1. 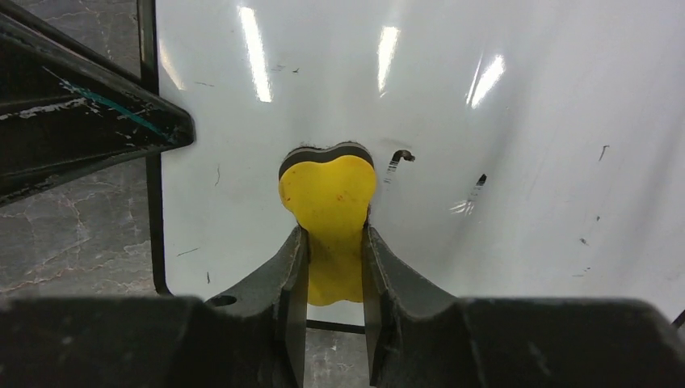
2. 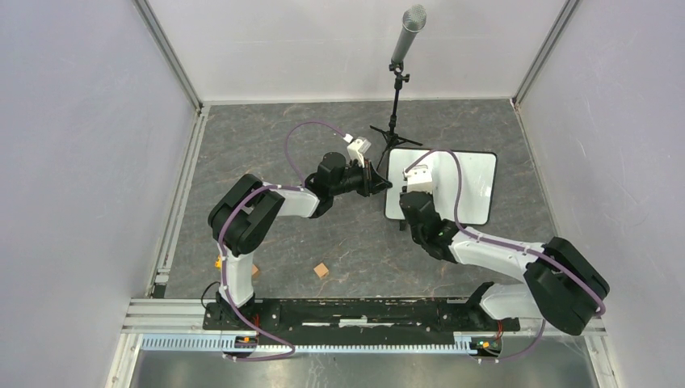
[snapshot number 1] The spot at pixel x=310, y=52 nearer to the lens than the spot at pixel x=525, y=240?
yes

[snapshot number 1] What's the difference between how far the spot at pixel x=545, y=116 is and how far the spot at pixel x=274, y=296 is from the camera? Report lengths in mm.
73 millimetres

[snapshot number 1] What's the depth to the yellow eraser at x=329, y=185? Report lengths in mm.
132 millimetres

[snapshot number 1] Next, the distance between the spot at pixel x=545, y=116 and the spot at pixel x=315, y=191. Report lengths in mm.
105 millimetres

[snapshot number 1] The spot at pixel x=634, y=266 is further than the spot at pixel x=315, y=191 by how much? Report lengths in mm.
53 millimetres

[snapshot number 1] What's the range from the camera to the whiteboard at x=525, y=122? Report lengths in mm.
151 millimetres

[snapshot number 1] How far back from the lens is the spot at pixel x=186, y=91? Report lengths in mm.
133 millimetres

